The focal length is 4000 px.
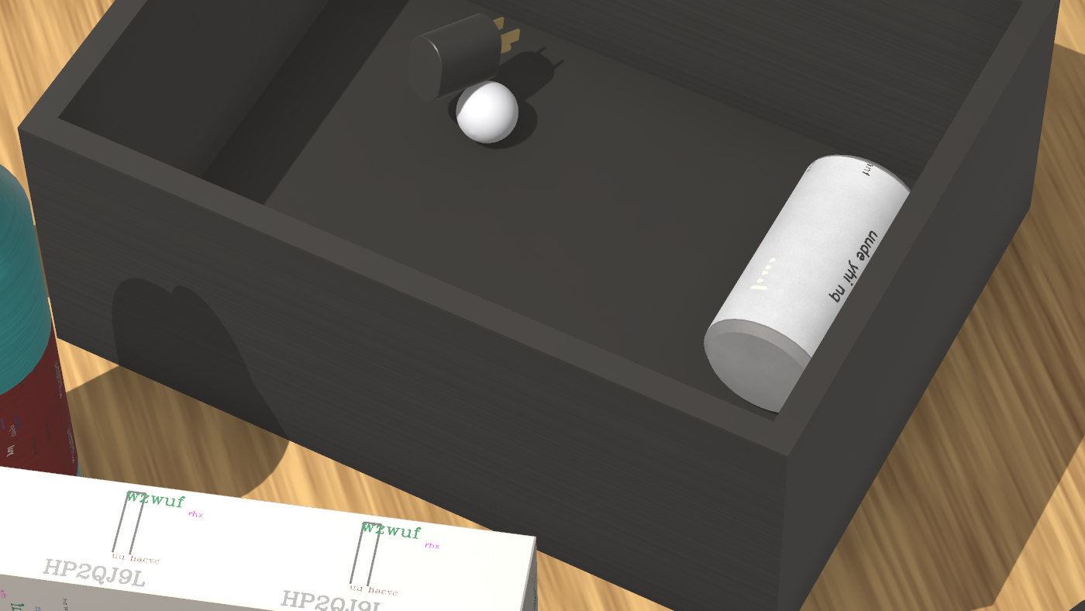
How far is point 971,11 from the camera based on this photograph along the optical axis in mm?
1936

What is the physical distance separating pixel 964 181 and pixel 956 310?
0.390ft

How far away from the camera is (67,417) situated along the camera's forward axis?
187.9 cm

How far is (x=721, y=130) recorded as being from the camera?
2080 mm

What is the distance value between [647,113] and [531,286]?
0.126 m

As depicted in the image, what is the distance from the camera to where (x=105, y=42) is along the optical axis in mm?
1903

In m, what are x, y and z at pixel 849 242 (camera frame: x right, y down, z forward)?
(0.150, -0.031, 1.958)

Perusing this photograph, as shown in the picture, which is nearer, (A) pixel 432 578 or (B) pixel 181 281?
(A) pixel 432 578

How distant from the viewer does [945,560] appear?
1928 millimetres

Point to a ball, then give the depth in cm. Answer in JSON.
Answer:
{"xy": [487, 112], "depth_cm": 205.3}

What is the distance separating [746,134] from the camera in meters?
2.078

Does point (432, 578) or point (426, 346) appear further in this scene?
point (426, 346)

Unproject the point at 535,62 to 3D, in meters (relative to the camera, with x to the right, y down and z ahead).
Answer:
(-0.004, -0.128, 2.108)

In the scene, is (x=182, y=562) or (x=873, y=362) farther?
(x=873, y=362)

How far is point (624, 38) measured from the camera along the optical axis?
209.0 centimetres

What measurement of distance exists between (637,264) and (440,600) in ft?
1.299

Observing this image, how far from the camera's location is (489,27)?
204.6 centimetres

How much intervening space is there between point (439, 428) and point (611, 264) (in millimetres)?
180
